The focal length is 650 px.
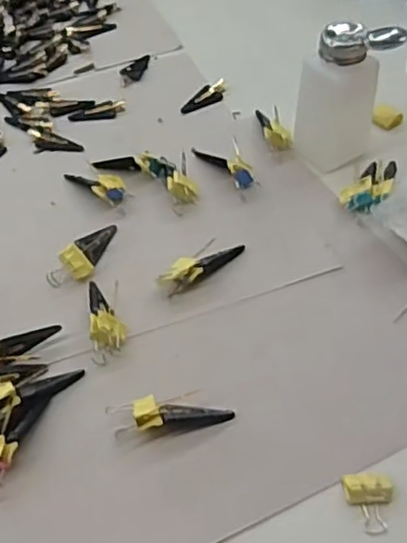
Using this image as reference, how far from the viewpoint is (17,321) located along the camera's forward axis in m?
0.516

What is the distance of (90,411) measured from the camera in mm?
453

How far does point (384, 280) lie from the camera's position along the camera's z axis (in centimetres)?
53.2

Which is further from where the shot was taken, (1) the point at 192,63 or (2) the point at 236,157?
(1) the point at 192,63

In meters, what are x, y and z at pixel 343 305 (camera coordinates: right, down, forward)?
(0.108, 0.026, 0.512)

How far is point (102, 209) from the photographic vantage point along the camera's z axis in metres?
0.592

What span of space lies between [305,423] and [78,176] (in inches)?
12.76

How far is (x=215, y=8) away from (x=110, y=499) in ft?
2.097

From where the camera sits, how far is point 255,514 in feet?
1.343

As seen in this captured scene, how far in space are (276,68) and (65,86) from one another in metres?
0.237

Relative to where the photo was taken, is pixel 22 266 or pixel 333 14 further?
pixel 333 14

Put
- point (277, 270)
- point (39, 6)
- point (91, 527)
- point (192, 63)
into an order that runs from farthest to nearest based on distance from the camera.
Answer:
point (39, 6)
point (192, 63)
point (277, 270)
point (91, 527)

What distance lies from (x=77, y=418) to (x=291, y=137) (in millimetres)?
340

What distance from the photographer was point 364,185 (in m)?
0.570

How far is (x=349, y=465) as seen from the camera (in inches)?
16.76

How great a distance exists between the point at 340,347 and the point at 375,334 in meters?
0.031

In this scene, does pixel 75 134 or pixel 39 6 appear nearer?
pixel 75 134

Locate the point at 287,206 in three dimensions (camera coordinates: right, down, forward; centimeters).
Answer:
(7.5, -5.9, 58.7)

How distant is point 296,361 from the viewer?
480 millimetres

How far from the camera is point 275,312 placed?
510mm

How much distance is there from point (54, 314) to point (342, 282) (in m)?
0.233

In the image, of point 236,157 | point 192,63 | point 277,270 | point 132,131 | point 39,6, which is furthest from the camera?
point 39,6

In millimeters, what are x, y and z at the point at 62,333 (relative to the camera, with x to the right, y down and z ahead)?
(-110, 48, 497)
